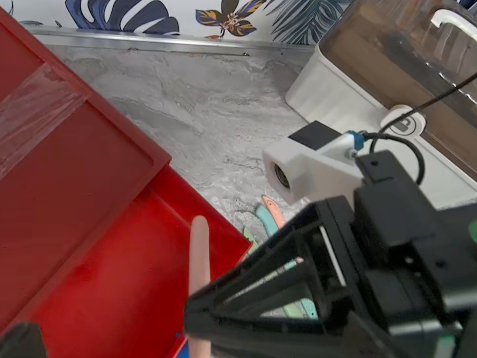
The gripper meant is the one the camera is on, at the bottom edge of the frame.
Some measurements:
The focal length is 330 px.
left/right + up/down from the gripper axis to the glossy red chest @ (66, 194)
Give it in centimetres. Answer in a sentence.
You'd move 9.2 cm left and 3.9 cm down.
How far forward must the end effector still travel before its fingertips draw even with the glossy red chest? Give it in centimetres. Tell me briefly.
13.3 cm from the fingertips.
